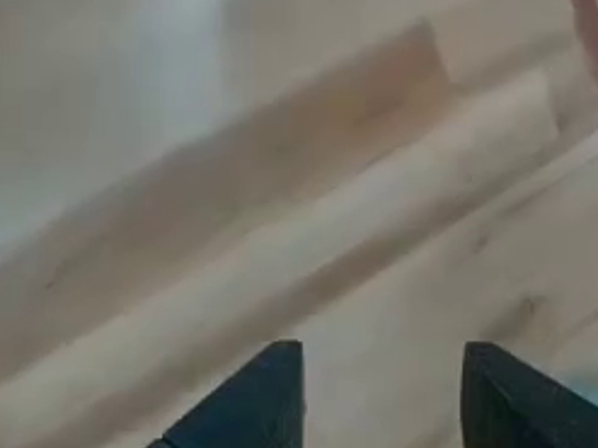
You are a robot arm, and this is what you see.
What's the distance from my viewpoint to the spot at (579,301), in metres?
Around 0.393 metres
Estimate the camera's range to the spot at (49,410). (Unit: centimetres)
Around 28.3 centimetres
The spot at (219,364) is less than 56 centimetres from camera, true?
Yes
